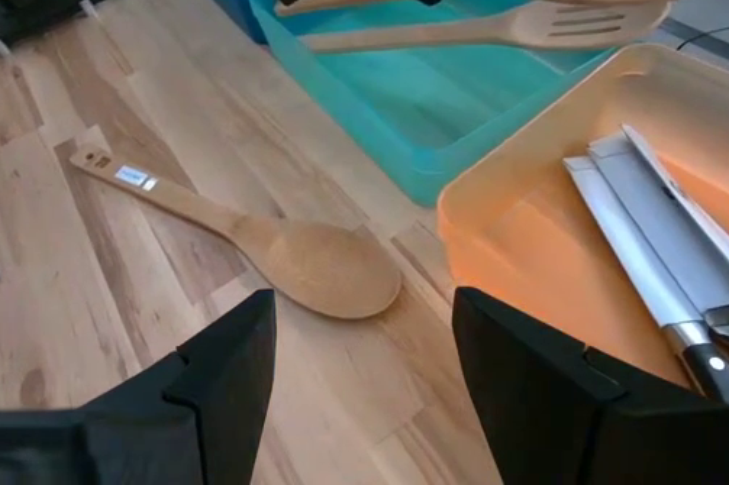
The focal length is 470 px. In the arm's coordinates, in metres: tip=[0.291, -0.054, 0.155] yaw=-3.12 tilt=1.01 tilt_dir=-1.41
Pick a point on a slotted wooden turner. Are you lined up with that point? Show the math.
Slotted wooden turner: pixel (492, 29)
Going straight down, the gripper lands at: (417, 449)
Gap right in the image ~ 0.081 m
Gap up in the image ~ 0.247 m
Image right, in the arm's axes = (cos(yaw), sin(yaw)) = (cos(-3.12), sin(-3.12)) = (-1.000, -0.022)
Image up, in the arm's axes = (-sin(yaw), cos(yaw)) = (0.022, -1.000)
Move = gap right * image right + gap up * image up = 0.081 * (-1.000, -0.022) + 0.247 * (0.022, -1.000) = (-0.076, -0.249) m
Target = tip + move = (0.291, -0.054) + (-0.076, -0.249) = (0.215, -0.303) m
Distance to move = sqrt((-0.076)**2 + (-0.249)**2) = 0.260 m
Lined up (within 0.02 m)? 0.260 >= 0.02, so no
